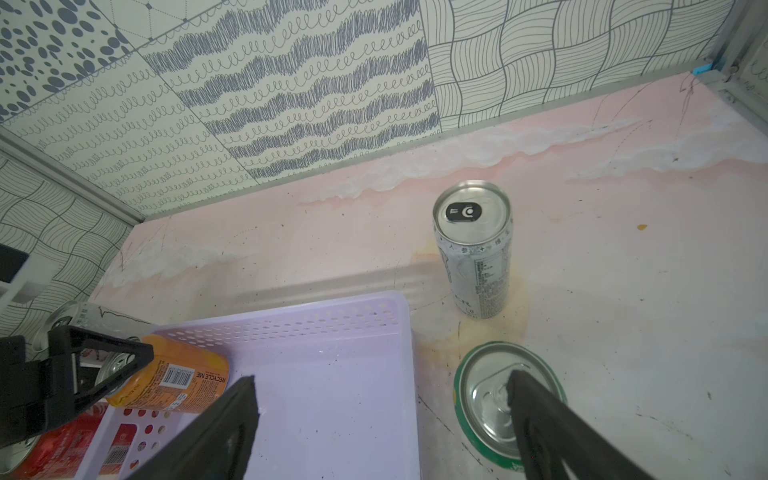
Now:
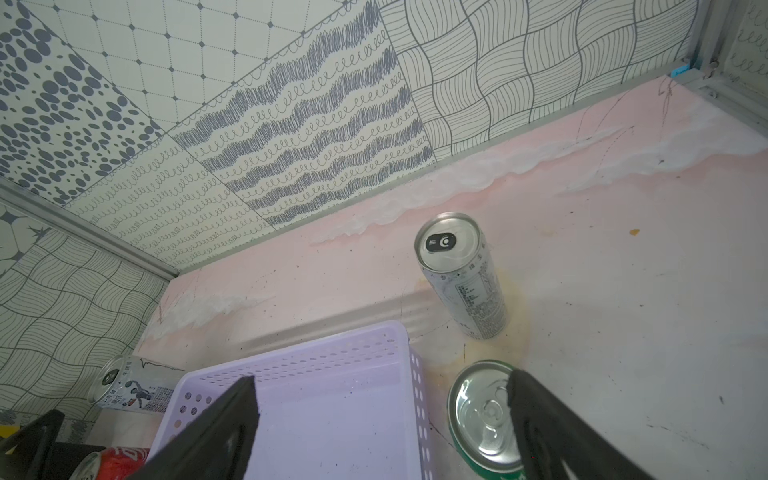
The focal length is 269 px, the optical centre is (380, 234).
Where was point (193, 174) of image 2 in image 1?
[167, 107]
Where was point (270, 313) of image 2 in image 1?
[250, 271]
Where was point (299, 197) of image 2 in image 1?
[288, 150]
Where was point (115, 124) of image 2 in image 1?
[69, 27]
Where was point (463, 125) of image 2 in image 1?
[476, 94]
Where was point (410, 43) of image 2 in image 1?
out of view
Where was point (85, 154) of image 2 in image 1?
[29, 60]
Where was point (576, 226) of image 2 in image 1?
[584, 215]
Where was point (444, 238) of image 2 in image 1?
[468, 207]
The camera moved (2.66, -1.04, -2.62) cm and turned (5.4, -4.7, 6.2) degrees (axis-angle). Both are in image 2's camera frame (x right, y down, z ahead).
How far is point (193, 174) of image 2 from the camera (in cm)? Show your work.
In image 1: (167, 107)
Lens distortion: small, but non-square pixels can throw off triangulation
Depth ≈ 54.8 cm
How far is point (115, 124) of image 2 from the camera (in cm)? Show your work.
In image 1: (69, 27)
Lens distortion: small, but non-square pixels can throw off triangulation
Depth ≈ 47.0 cm
